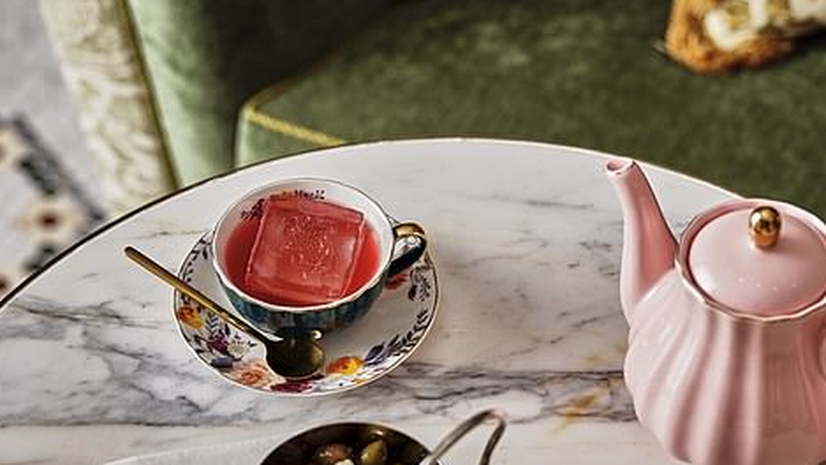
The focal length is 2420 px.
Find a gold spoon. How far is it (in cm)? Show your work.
Location: (277, 347)
Edges: (124, 250), (317, 369)
Apparent size = √((317 - 124)² + (369 - 250)²) = 227 px
True size ≈ 13.0 cm
Distance from the camera = focal length × true size / apparent size = 2420 × 13.0 / 227 = 138.6 cm
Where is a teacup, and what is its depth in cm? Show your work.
Location: (326, 307)
Edges: (213, 268), (427, 243)
Apparent size = √((427 - 213)² + (268 - 243)²) = 215 px
True size ≈ 12.4 cm
Distance from the camera = focal length × true size / apparent size = 2420 × 12.4 / 215 = 139.6 cm
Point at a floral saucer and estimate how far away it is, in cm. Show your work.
Location: (342, 347)
Edges: (180, 330), (427, 330)
Apparent size = 427 - 180 = 247 px
True size ≈ 14.3 cm
Distance from the camera = focal length × true size / apparent size = 2420 × 14.3 / 247 = 140.1 cm
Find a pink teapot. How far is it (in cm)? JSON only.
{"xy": [751, 339], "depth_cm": 124.8}
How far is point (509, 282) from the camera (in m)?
1.445
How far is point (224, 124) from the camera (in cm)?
187.9
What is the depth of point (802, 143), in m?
1.761
